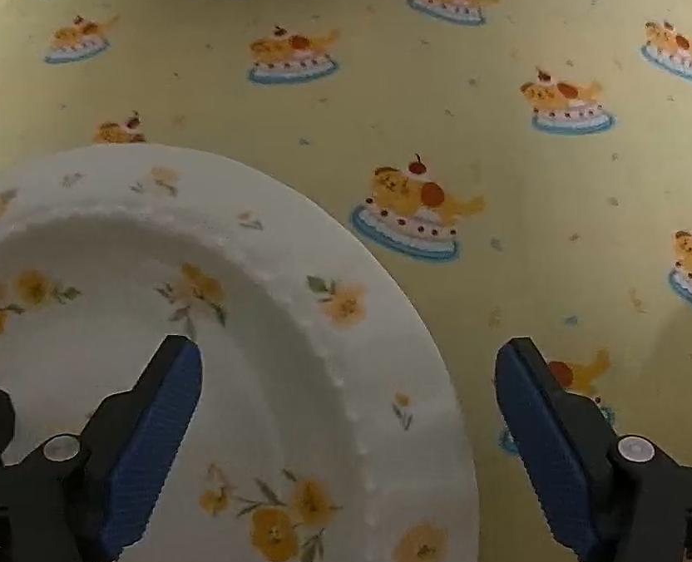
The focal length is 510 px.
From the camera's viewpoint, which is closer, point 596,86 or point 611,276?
point 611,276

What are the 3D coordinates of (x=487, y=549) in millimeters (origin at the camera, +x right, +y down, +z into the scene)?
(40, 78, 129)

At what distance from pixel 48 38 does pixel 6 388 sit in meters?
0.185

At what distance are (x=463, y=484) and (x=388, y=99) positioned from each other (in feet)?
0.464

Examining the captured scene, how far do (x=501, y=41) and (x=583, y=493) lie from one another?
0.190m

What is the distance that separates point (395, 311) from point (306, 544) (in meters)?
0.065

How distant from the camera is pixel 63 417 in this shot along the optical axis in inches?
5.56

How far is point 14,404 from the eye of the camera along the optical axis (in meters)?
0.140

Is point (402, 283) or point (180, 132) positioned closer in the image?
point (402, 283)

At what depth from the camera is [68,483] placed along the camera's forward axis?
0.070m

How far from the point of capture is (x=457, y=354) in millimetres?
151

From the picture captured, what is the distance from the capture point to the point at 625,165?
0.567ft

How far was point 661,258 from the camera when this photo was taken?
0.158 m

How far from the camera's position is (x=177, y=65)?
0.200 m

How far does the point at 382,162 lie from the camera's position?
0.177 metres

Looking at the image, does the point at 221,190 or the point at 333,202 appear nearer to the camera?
the point at 221,190

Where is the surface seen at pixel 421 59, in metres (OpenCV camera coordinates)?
(0.031, -0.091, 0.195)
